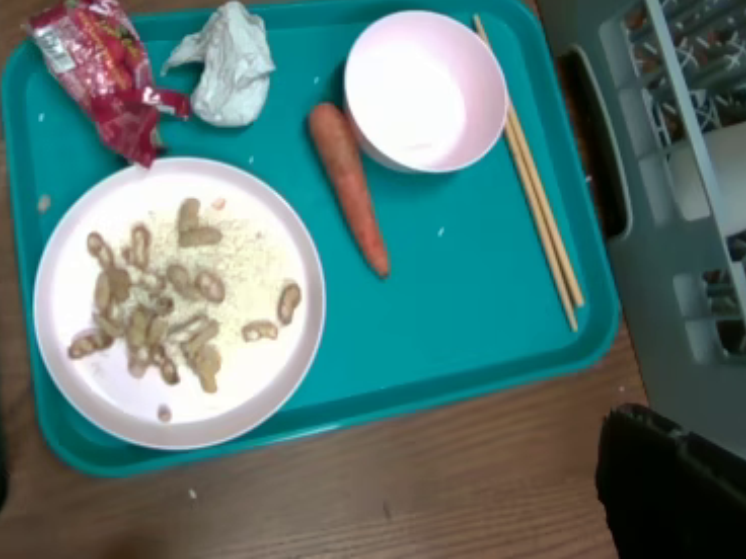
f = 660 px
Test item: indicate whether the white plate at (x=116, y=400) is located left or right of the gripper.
left
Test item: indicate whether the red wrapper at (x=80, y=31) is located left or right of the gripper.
left
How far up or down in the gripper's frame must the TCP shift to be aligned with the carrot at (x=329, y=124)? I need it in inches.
3 in down
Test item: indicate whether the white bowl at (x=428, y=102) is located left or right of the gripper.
right
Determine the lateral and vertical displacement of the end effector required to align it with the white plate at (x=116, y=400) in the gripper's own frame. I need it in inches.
4 in to the left, 9 in down
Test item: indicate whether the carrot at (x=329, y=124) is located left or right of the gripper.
right
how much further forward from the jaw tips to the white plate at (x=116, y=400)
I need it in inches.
10 in
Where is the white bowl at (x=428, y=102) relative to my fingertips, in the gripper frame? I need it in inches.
4 in to the right, 3 in down, 16 in forward
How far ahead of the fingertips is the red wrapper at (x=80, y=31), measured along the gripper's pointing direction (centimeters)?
37 cm
